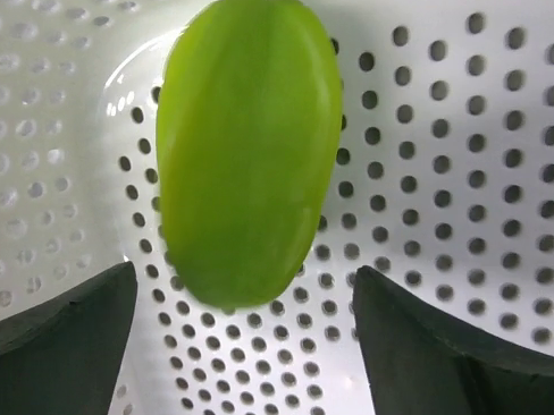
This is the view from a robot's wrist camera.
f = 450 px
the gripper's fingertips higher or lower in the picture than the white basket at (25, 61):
lower
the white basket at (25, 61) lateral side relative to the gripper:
left
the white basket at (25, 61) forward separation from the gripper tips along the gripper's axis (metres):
0.044
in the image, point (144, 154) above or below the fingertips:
above
